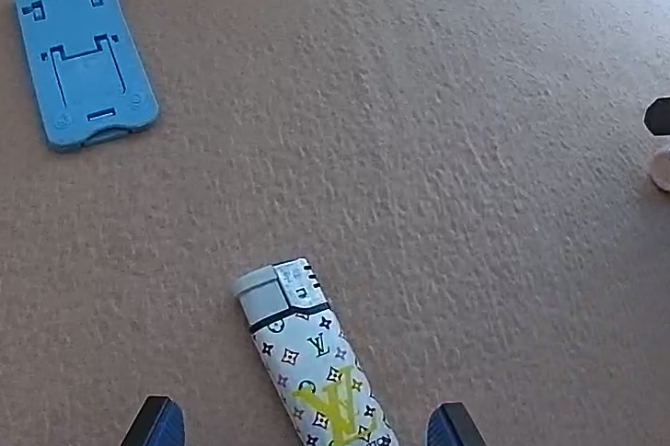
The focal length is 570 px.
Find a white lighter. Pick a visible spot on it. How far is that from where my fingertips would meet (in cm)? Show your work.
Where the fingertips would meet: pixel (305, 409), depth ≈ 13.1 cm
White lighter: pixel (330, 404), depth ≈ 14.2 cm
Ahead = object depth - fingertip depth = 14.2 - 13.1 = 1.1 cm
Right of the fingertips ≈ 0.7 cm
Down from the fingertips ≈ 0.2 cm
Distance = √(ahead² + right² + down²) = √(1.1² + 0.7² + 0.2²) = 1.3 cm
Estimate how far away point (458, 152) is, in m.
0.203
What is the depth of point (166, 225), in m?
0.161
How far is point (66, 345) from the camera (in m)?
0.140
